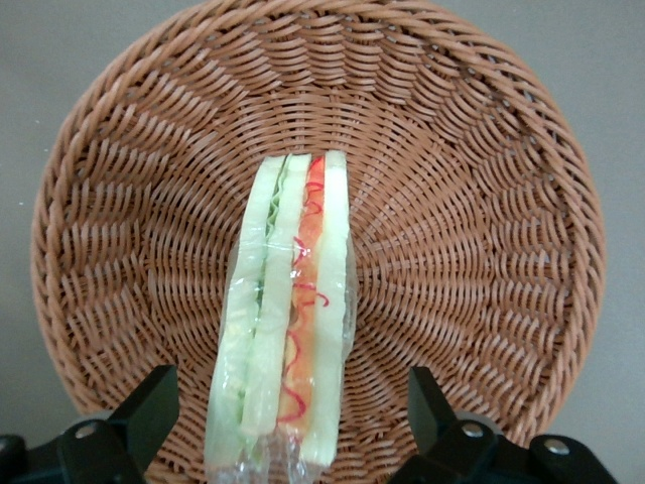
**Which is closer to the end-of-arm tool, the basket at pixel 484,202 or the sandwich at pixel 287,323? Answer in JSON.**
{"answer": "sandwich"}

